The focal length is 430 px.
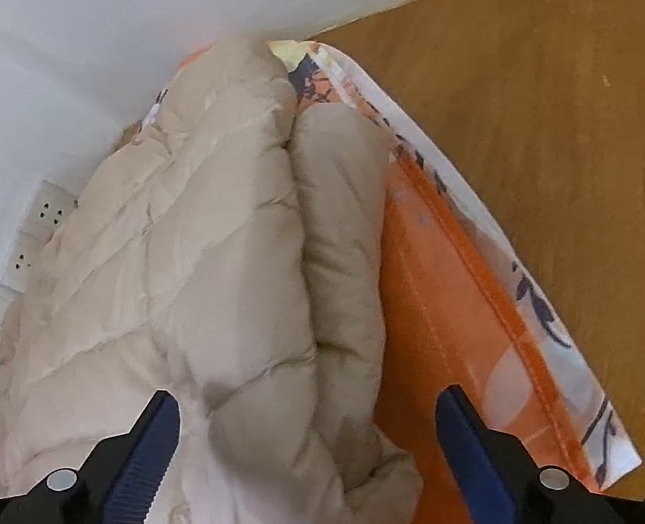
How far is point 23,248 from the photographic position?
57.3 centimetres

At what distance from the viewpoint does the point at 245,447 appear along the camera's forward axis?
0.393 ft

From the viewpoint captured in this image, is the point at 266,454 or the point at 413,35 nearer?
the point at 266,454

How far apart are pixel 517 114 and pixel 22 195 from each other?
2.296ft

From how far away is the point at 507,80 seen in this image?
0.223 m

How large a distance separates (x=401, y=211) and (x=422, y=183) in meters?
0.018

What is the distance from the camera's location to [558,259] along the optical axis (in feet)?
0.535

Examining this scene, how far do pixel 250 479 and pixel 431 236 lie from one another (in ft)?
0.436

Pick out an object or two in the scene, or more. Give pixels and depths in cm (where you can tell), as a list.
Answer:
- orange cloth (438,318): 17.4 cm
- jacket (201,318)

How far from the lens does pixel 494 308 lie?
16.0 centimetres

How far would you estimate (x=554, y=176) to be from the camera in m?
0.180

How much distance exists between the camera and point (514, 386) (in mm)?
140

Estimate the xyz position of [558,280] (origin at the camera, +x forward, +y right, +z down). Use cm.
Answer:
(16.0, 9.9, 0.6)

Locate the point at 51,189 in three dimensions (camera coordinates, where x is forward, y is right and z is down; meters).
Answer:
(0.603, -0.450, -0.133)

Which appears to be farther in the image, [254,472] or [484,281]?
[484,281]

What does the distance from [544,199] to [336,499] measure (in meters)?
0.157

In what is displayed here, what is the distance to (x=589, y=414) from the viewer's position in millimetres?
119

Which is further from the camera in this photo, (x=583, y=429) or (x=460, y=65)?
(x=460, y=65)
